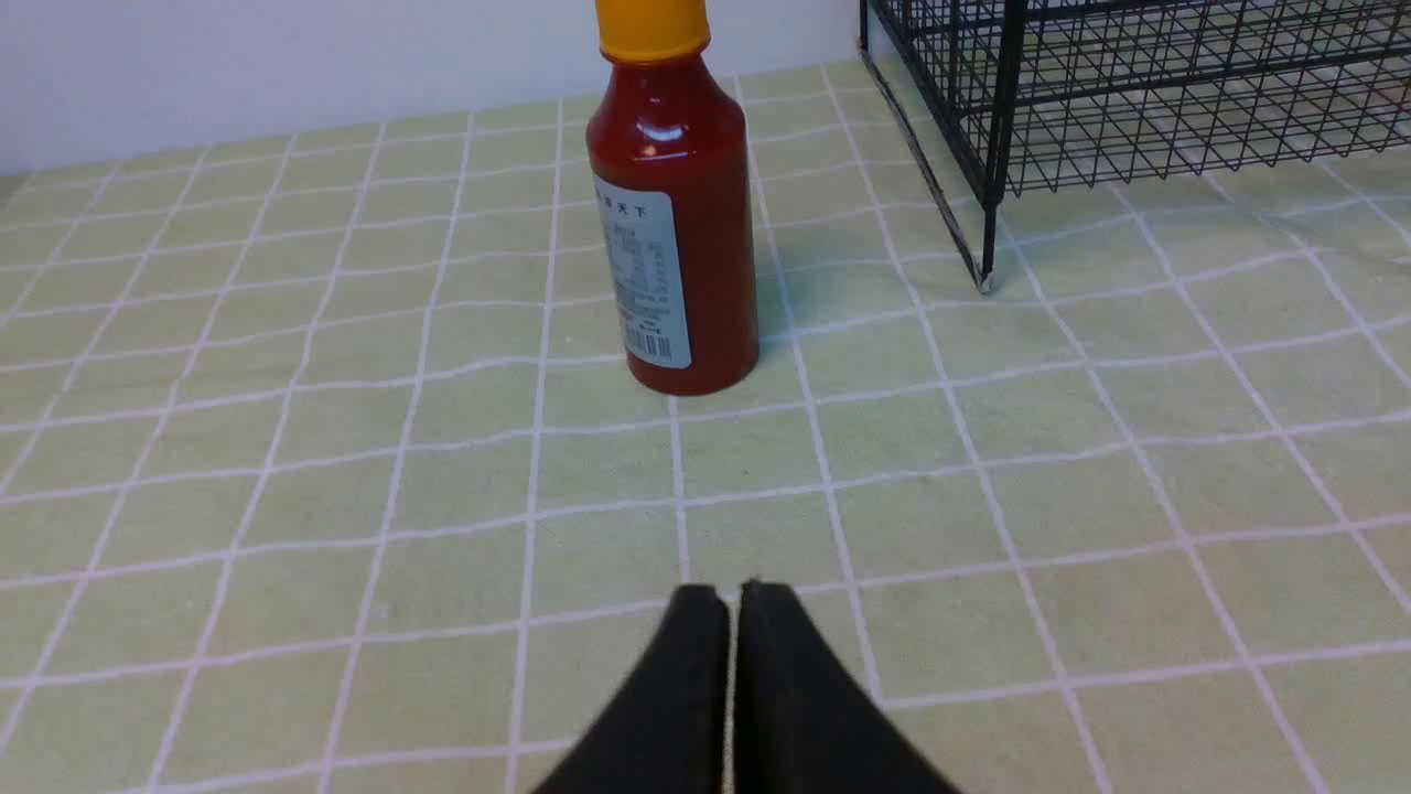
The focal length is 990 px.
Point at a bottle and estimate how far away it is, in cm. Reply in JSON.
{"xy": [676, 221], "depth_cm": 30.5}
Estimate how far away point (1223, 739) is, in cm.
24.3
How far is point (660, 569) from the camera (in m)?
0.297
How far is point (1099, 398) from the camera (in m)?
0.334
